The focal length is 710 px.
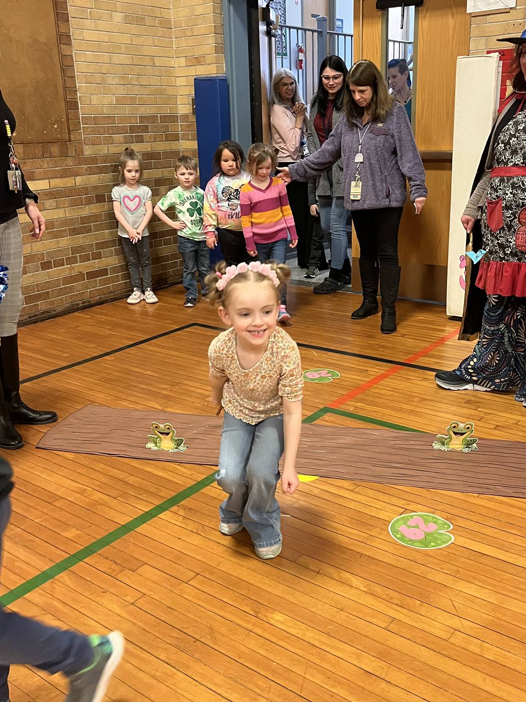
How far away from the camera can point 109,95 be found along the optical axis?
5.42 m

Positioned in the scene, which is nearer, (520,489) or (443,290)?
(520,489)

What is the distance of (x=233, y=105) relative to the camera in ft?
19.2

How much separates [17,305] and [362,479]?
63.3 inches

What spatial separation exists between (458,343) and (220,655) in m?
2.81

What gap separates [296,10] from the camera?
8.27 meters

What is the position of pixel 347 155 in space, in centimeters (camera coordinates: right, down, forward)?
(53, -123, 442)

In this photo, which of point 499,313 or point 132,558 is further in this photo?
point 499,313

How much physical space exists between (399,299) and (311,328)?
948 millimetres

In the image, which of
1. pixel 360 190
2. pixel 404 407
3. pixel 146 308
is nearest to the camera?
pixel 404 407

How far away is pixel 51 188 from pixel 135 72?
1259 millimetres

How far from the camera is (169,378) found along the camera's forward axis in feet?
12.5

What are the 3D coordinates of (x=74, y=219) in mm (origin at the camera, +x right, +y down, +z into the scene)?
(-1412, -984, 5318)

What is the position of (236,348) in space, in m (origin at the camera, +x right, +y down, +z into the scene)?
(-0.08, -0.01, 2.11)

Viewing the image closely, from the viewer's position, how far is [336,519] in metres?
2.41

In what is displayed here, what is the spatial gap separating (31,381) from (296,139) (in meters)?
3.28

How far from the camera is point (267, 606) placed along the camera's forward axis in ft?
6.53

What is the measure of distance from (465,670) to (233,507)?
0.85 metres

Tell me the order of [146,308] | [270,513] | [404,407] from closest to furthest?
[270,513] → [404,407] → [146,308]

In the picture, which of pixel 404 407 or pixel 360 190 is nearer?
pixel 404 407

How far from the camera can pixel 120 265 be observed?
18.9ft

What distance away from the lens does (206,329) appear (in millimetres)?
4712

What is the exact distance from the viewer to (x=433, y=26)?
4.64 metres
